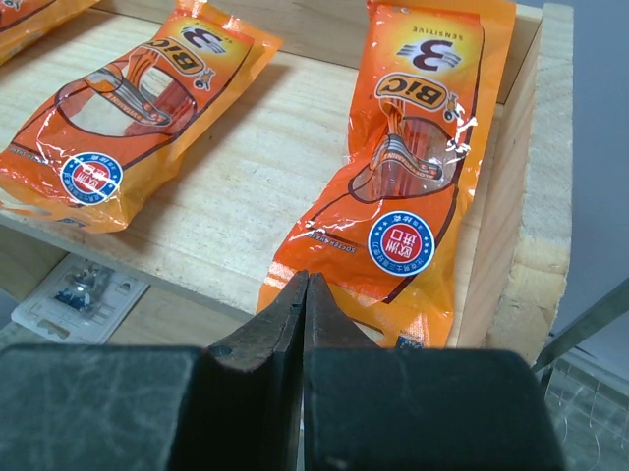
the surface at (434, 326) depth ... 14.0 centimeters
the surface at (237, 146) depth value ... 20.9 centimeters
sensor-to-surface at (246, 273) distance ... 16.2 centimeters
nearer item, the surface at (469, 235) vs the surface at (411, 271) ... the surface at (411, 271)
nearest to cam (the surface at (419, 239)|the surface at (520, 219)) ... the surface at (520, 219)
